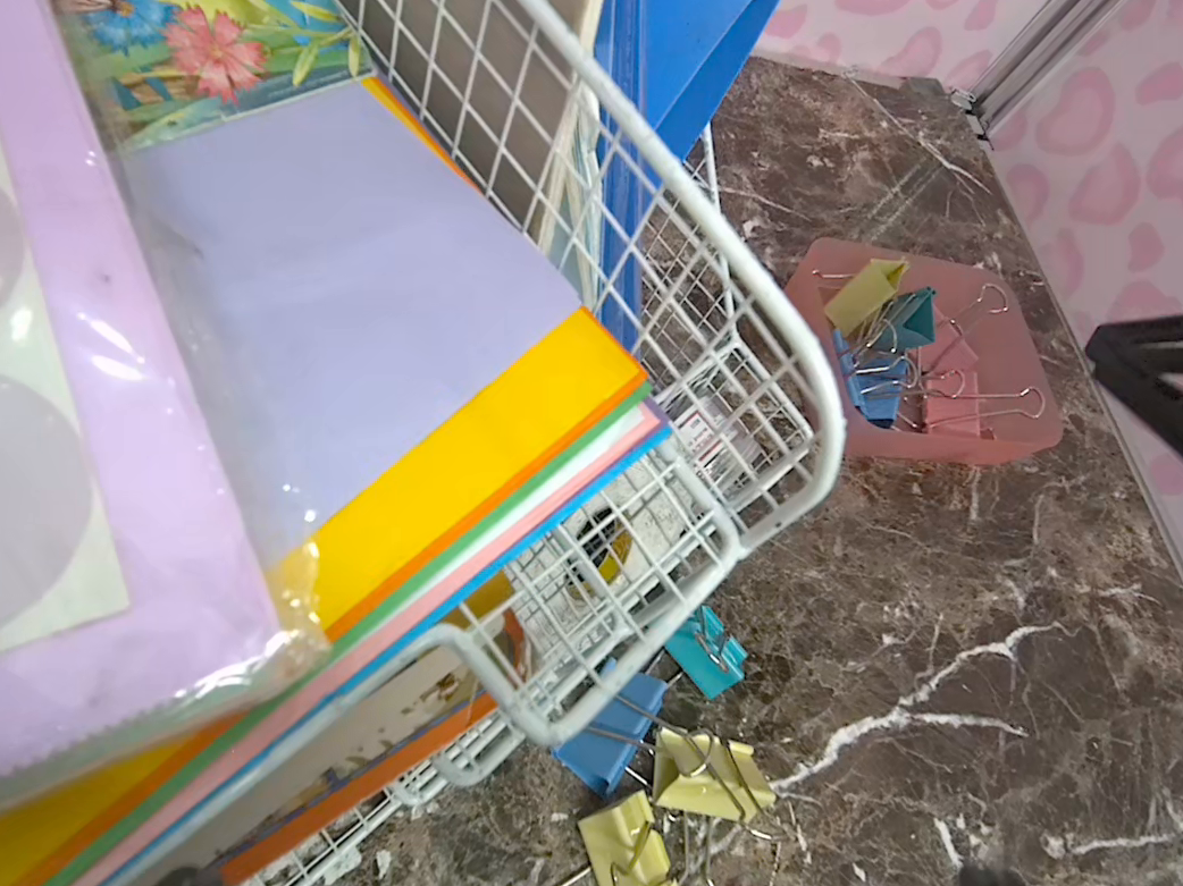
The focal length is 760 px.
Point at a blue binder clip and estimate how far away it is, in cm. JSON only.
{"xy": [602, 750], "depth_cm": 33.4}
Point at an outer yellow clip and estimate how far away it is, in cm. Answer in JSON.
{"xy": [631, 863], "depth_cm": 30.3}
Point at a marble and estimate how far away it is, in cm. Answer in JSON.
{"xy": [988, 702], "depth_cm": 44.4}
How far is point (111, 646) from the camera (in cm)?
10.0
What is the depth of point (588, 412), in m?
0.158
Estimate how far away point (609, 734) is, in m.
0.333
